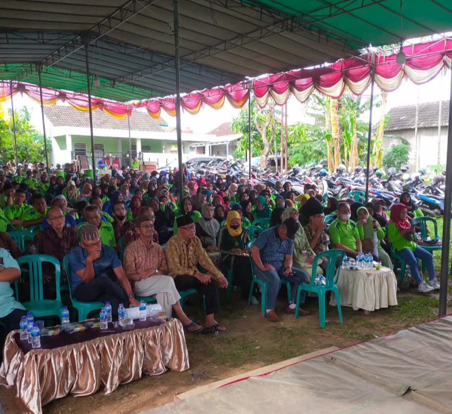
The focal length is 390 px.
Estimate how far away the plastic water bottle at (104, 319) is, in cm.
299.6
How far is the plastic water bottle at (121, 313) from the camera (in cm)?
311.7
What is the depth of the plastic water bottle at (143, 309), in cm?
322.1
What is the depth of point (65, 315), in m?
3.061
